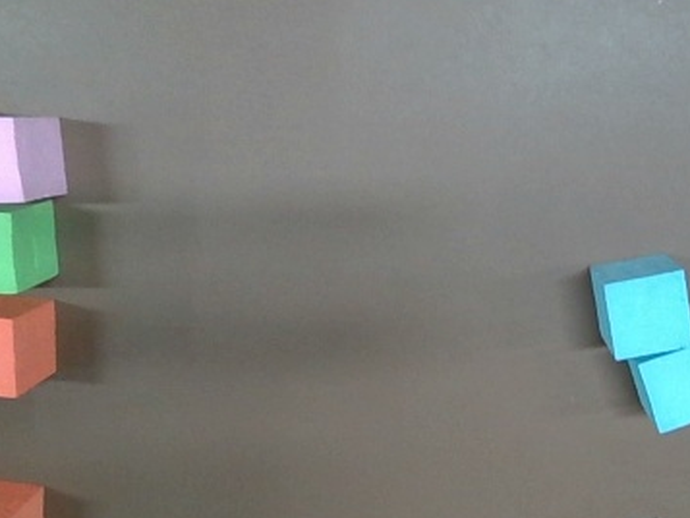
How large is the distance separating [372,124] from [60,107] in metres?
0.237

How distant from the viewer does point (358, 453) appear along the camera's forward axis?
62.9 centimetres

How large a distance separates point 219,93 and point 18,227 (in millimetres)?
172

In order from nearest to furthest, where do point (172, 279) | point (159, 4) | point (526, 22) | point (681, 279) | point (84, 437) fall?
point (681, 279) < point (526, 22) < point (159, 4) < point (172, 279) < point (84, 437)

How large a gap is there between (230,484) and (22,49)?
1.247 ft

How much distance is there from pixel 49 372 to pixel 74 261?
0.091 m

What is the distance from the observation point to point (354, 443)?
2.058ft

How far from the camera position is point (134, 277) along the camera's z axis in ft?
2.050

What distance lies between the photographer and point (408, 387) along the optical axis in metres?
0.611

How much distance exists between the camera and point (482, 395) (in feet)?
1.979

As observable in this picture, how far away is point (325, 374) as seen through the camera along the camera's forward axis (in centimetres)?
61.8

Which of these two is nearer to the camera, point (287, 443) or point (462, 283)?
point (462, 283)

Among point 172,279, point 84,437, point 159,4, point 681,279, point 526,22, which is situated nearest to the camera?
point 681,279

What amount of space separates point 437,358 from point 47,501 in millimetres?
359

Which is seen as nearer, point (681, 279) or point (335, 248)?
point (681, 279)

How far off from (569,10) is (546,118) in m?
0.080

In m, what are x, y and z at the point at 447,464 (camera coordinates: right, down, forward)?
(0.086, 0.172, 0.620)

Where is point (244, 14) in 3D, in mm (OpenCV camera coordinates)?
(-72, -181, 569)

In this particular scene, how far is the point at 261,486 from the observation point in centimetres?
64.7

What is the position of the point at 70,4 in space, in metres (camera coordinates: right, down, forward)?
(-0.200, -0.188, 0.587)

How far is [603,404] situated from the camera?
23.21 inches

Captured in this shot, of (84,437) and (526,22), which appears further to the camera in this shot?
(84,437)

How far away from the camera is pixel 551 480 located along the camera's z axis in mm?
609
